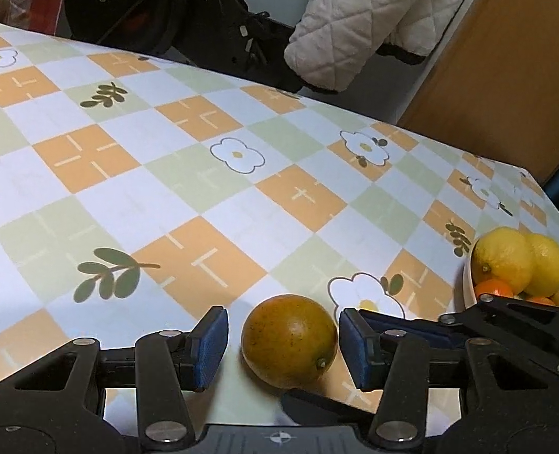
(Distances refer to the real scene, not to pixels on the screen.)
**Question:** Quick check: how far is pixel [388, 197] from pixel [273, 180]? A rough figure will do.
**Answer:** Roughly 113 millimeters in a straight line.

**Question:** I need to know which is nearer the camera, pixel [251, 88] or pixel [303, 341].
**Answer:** That would be pixel [303, 341].

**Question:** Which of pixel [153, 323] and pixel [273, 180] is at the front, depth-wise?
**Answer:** Closer: pixel [153, 323]

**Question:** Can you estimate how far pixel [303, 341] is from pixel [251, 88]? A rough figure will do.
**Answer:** Best guess: 298 millimeters.

